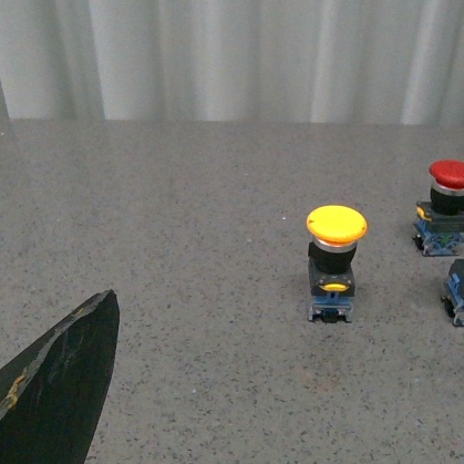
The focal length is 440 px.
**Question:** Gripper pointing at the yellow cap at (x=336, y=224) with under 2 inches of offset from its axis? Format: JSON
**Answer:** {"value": false}

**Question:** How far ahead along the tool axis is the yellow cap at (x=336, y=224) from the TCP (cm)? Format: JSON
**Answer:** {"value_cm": 16.4}

